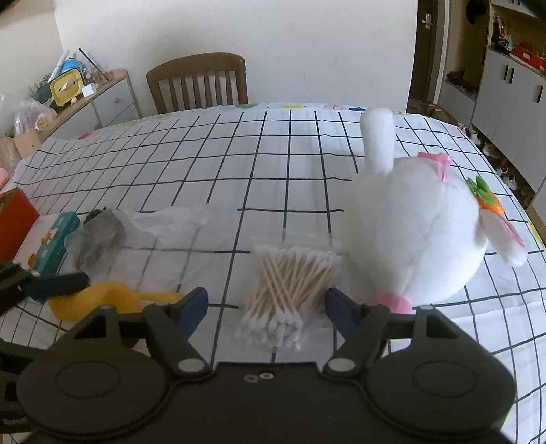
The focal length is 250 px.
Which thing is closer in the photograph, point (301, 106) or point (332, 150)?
point (332, 150)

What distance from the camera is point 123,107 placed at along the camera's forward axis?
2.878ft

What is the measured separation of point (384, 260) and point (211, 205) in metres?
0.167

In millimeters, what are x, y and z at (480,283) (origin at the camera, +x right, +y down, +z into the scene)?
(180, 43, 156)

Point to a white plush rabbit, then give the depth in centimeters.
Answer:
(416,232), 11.8 centimeters

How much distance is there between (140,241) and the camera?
0.217 m

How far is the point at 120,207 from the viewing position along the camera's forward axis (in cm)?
25.4

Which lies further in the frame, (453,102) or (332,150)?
(453,102)

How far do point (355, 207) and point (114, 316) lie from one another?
14.1cm

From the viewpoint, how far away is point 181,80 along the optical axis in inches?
34.81

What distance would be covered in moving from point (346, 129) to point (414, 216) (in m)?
0.248

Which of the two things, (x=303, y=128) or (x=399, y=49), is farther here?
(x=399, y=49)

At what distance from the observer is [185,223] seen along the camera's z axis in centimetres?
22.7

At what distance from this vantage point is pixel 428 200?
11.3cm

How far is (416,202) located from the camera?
0.383 ft

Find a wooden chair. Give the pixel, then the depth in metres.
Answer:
(198, 82), 0.898 metres

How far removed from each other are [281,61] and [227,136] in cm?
79.6

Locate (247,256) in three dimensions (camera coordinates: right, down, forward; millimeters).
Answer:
(-16, 18, 198)

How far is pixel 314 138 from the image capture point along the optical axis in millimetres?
310
